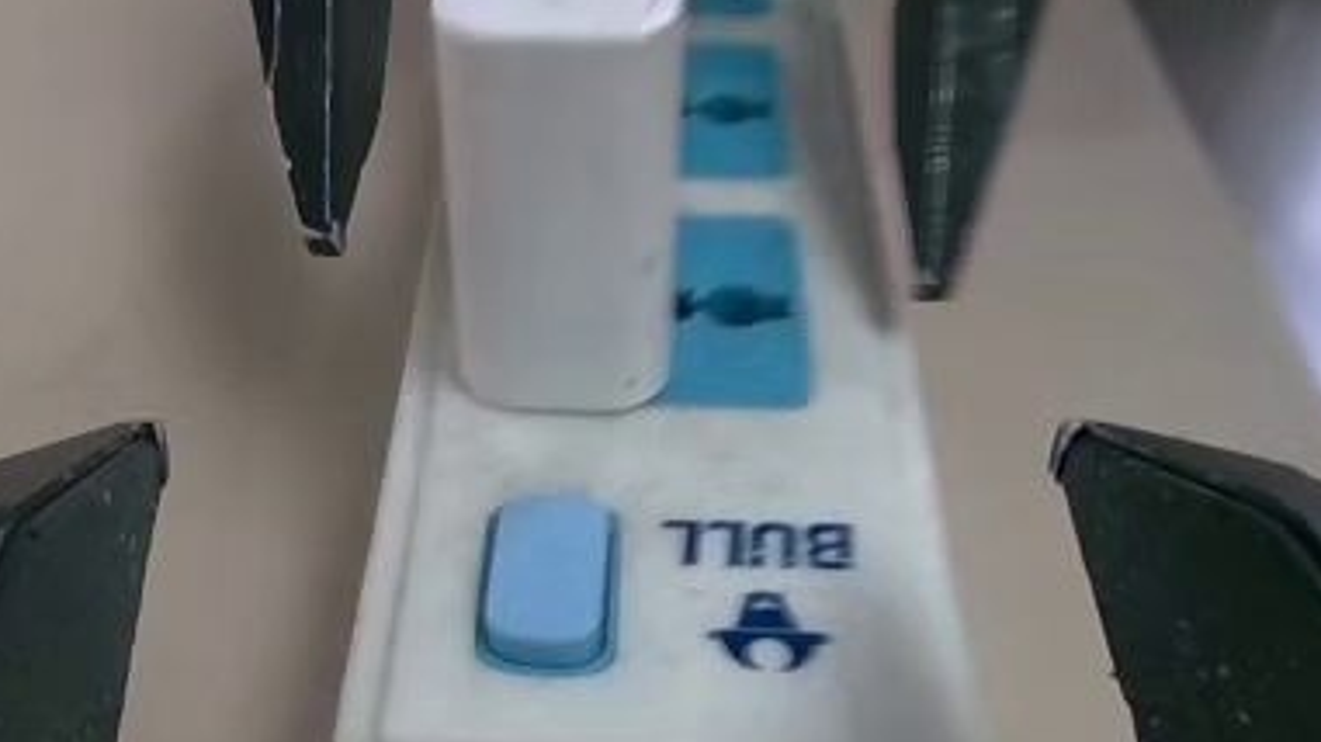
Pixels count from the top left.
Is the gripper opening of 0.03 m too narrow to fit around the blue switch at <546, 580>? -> No.
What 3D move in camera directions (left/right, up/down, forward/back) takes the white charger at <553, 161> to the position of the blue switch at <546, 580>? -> Left 0.000 m, down 0.037 m and forward 0.005 m.
